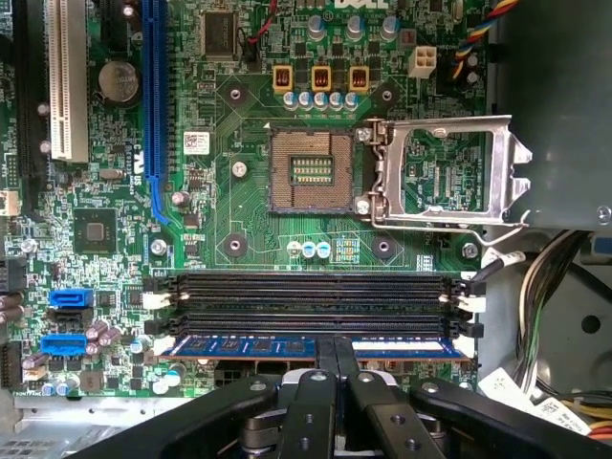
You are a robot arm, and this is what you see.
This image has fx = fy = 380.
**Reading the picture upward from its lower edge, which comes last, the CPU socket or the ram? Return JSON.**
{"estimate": "the CPU socket"}

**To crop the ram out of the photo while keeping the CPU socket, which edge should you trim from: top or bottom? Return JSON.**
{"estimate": "bottom"}

